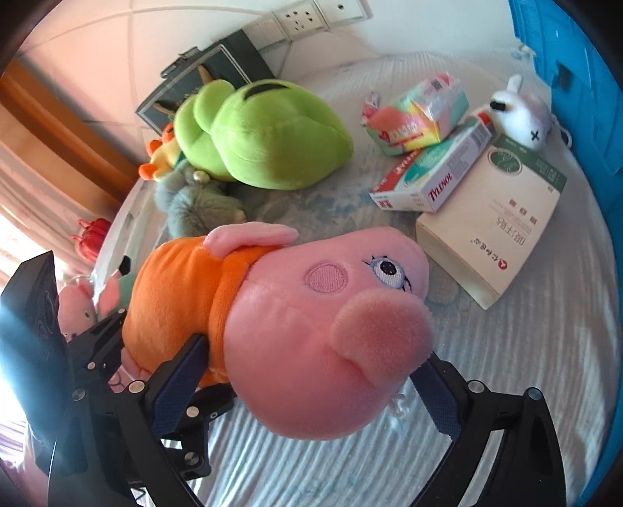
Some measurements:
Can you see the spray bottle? no
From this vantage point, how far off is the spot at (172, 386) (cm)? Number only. 7.3
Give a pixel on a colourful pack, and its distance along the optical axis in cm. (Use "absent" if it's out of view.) (421, 117), 15.3 cm
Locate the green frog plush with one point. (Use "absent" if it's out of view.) (265, 144)
